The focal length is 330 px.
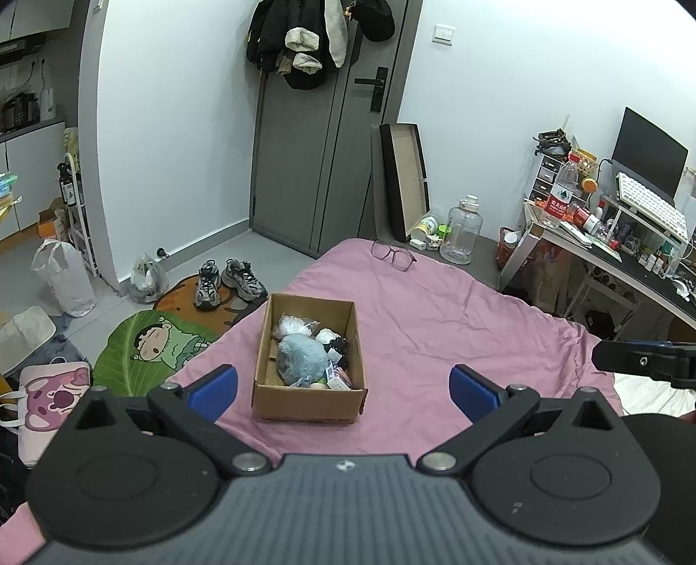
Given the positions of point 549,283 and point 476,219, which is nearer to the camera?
point 476,219

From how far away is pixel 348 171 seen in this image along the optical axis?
1484 millimetres

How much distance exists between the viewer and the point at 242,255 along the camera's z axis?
1704 millimetres

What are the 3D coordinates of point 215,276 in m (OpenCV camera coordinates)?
(-0.554, -0.059, 1.326)

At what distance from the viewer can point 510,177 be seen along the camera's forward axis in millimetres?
1138

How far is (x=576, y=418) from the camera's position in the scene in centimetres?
6.7

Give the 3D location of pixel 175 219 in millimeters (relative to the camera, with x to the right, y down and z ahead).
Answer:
(-819, -342, 1393)

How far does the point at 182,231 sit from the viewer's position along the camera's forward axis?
4.820 feet

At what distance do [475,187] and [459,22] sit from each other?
732mm

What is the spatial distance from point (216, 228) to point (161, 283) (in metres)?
0.533

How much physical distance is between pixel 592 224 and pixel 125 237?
181.0 centimetres

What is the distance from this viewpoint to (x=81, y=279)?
102.7 centimetres

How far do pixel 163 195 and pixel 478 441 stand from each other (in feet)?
5.090

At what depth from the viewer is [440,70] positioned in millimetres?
1059

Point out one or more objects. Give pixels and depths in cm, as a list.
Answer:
- pink bed sheet (457, 330): 70.5 cm
- fluffy grey-blue plush toy (301, 359): 49.0 cm
- open brown cardboard box (310, 407): 44.3 cm

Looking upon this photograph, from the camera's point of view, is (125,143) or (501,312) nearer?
(501,312)

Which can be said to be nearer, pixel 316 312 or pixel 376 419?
pixel 376 419

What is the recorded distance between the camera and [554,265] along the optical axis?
1037mm
